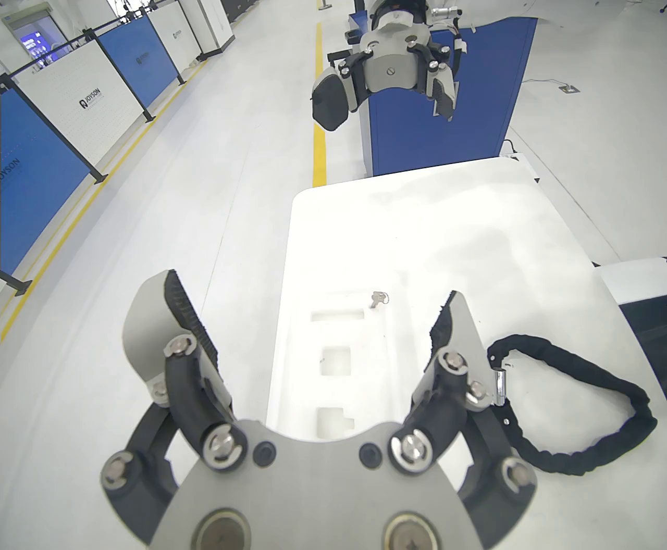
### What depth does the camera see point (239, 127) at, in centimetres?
about 247.2 cm

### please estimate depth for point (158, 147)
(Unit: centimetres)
about 271.3 cm

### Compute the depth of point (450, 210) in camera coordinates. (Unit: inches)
about 22.2 in

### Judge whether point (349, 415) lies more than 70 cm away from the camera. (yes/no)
no

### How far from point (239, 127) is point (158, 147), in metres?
about 1.039 m

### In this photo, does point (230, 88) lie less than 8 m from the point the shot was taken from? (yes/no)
yes

